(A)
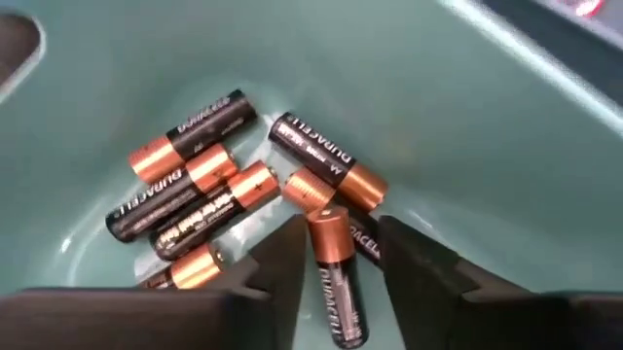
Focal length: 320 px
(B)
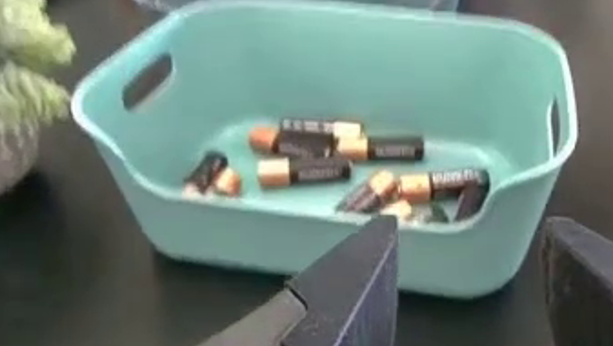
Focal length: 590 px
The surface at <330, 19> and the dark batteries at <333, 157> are 84 millimeters apart.
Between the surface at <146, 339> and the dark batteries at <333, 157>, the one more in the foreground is the surface at <146, 339>.
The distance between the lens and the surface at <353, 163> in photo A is 107 millimeters.
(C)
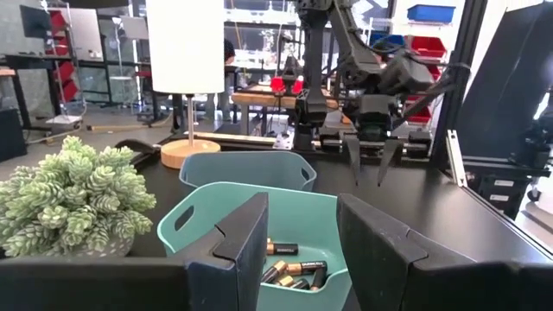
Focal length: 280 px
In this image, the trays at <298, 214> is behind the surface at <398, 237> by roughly 320 millimeters.
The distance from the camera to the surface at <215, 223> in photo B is 284 millimeters.
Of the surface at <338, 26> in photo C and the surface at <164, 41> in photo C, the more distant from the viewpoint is the surface at <164, 41> in photo C.
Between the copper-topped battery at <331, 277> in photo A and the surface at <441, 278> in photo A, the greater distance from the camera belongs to the copper-topped battery at <331, 277> in photo A.
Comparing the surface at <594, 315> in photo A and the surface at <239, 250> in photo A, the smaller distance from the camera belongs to the surface at <594, 315> in photo A.
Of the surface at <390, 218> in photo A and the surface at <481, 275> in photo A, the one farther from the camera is the surface at <390, 218> in photo A.
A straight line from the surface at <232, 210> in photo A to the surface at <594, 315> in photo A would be 96 millimeters long.
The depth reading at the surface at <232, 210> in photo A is 109 millimeters.
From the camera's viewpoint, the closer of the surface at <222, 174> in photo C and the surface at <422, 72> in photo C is the surface at <422, 72> in photo C.
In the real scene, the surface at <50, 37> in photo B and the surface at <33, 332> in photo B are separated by 160 millimeters, point to point.
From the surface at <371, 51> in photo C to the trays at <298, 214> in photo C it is 346 millimeters.
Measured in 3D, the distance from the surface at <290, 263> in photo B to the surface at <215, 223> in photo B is 39 millimeters.
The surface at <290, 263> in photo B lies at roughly 288 millimeters from the camera.
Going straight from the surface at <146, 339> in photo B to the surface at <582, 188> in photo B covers 242 millimeters.
